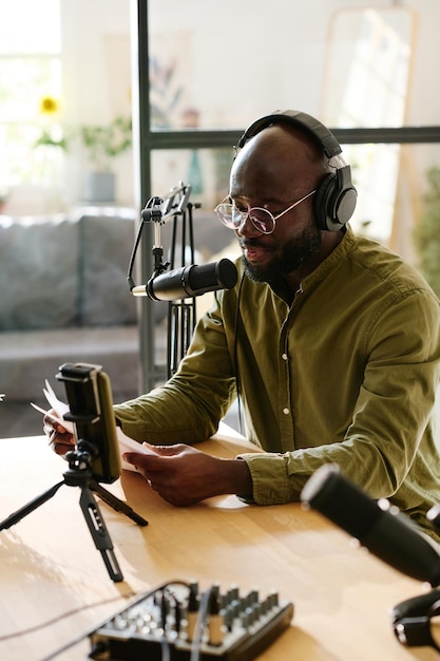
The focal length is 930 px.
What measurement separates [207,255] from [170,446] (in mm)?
2878

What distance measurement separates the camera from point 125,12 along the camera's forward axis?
673 cm

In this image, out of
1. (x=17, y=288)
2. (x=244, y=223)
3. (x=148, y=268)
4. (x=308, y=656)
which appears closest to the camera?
(x=308, y=656)

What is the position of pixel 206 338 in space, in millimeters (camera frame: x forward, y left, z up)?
(1919, 28, -16)

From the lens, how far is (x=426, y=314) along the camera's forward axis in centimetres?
160

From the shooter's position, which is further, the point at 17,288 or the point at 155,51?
the point at 17,288

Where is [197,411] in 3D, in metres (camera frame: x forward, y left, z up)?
(1.81, 0.04, -0.16)

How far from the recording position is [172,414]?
5.82ft

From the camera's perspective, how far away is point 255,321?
185 cm

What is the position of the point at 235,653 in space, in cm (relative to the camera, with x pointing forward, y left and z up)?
(92, -2, -32)

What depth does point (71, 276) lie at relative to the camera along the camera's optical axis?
16.9 ft

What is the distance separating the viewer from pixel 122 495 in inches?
59.0

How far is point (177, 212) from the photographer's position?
1.81m

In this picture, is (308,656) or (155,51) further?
(155,51)

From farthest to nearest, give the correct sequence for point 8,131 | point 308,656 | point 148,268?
point 8,131 > point 148,268 > point 308,656

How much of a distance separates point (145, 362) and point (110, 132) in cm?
393

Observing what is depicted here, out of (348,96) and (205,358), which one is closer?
(205,358)

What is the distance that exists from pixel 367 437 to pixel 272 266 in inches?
15.3

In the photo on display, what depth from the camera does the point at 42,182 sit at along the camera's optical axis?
6.90 meters

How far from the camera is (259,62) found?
3.23 metres

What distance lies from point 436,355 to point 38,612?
32.2 inches

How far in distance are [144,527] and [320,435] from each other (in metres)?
0.49

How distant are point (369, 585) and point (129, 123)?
5918 mm
